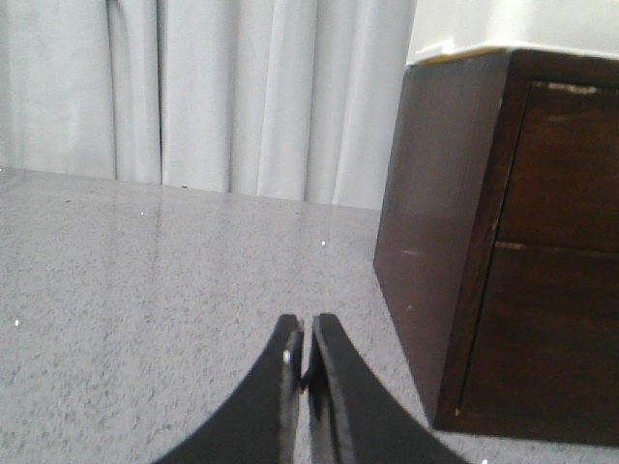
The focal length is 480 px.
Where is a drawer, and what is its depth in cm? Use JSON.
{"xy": [562, 198], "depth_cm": 24.1}
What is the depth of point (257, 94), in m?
0.712
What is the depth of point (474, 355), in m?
0.263
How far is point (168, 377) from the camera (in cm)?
29.7
